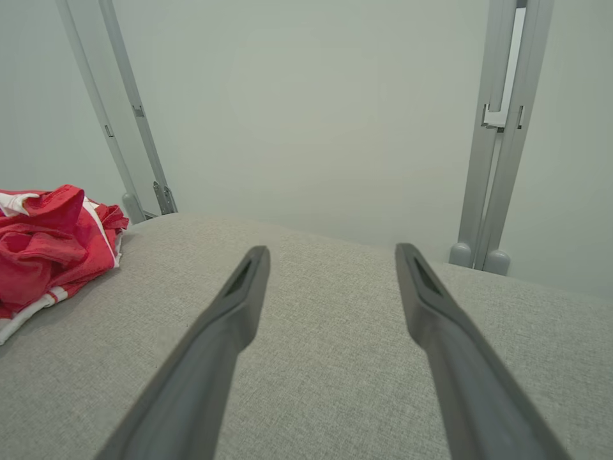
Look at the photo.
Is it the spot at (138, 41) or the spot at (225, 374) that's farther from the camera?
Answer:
The spot at (138, 41) sits farther back.
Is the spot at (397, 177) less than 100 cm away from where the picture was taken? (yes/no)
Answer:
yes
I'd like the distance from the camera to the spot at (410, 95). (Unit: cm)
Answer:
Roughly 54.4 cm.
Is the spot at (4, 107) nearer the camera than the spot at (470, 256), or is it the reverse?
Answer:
The spot at (470, 256), I think.
